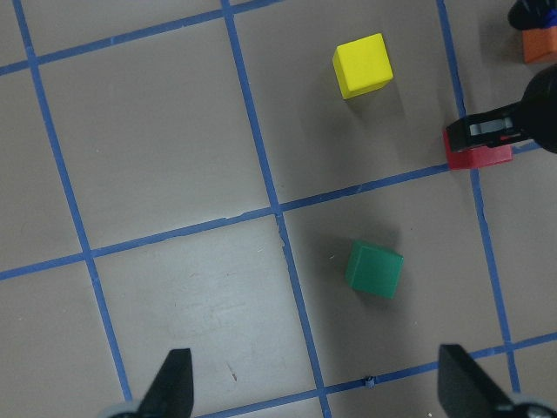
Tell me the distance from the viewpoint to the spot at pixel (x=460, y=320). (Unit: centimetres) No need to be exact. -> 51 centimetres.
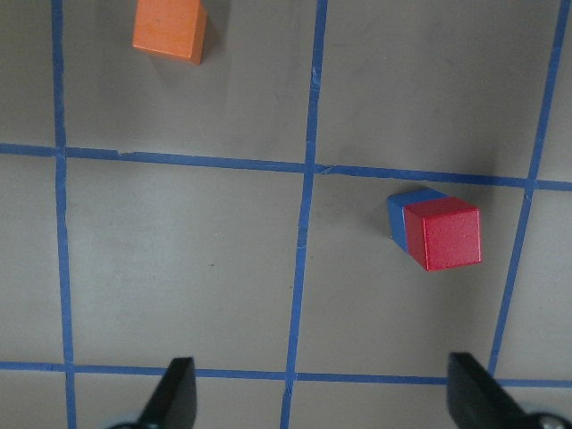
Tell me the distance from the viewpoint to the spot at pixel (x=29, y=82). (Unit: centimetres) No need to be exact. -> 39 centimetres.
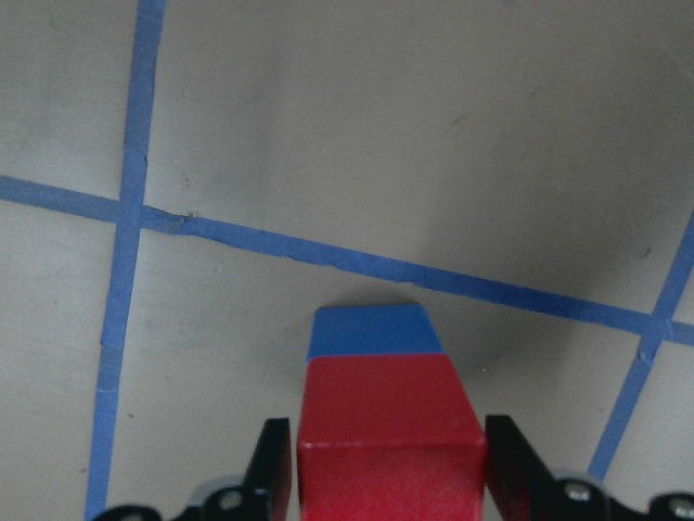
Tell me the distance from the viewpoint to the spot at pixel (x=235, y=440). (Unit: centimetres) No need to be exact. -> 24 centimetres.
